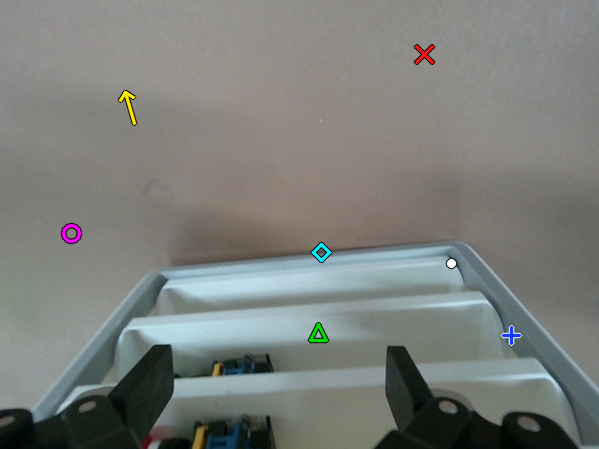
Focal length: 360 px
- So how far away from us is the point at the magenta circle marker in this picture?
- 336 mm
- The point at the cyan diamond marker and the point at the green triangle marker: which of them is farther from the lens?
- The point at the cyan diamond marker
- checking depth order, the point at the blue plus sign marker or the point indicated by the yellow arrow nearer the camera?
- The point at the blue plus sign marker
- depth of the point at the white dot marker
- 296 mm
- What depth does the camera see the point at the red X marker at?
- 258 mm
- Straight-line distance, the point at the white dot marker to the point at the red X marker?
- 161 mm
